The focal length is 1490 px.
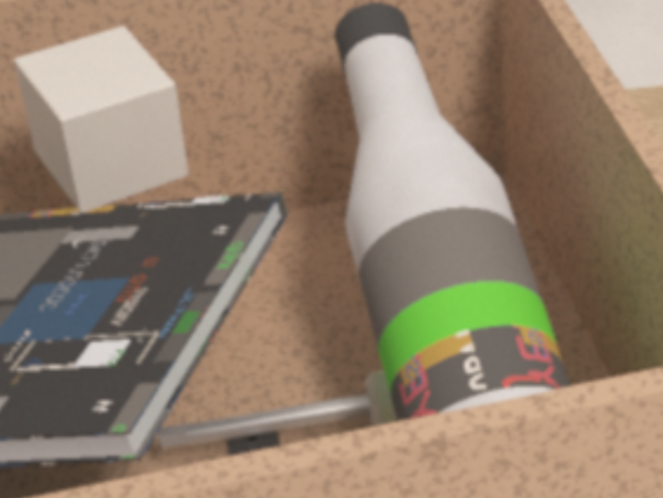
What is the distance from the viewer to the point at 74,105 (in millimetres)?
547

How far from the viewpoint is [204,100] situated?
0.656 metres

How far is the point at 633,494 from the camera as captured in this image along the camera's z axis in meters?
0.419

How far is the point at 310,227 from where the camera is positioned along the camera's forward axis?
0.681 meters

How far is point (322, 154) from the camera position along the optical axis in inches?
26.82

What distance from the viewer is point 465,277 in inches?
19.81

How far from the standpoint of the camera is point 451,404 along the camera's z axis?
479mm

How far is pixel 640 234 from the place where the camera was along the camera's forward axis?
1.666 ft

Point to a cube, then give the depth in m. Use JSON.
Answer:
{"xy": [102, 116], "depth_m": 0.549}
